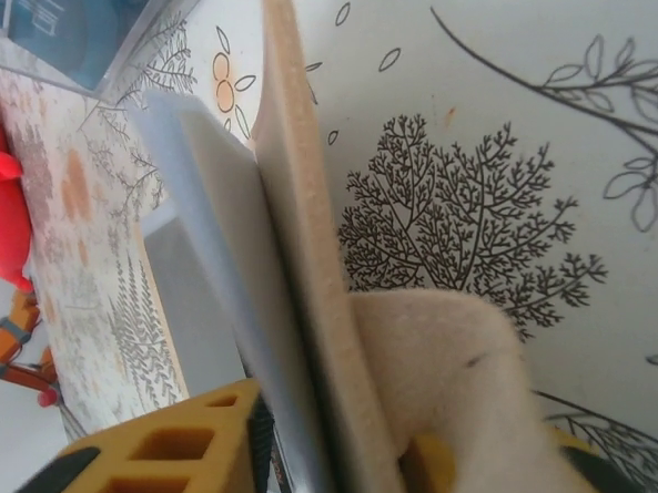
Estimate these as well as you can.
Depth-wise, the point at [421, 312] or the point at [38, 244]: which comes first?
The point at [421, 312].

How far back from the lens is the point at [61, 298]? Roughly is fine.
Approx. 42 centimetres.

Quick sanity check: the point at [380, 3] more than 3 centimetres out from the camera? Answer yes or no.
Yes.

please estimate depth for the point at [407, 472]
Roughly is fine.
Approx. 7 centimetres.

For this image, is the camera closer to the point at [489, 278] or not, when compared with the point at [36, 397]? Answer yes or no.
Yes.

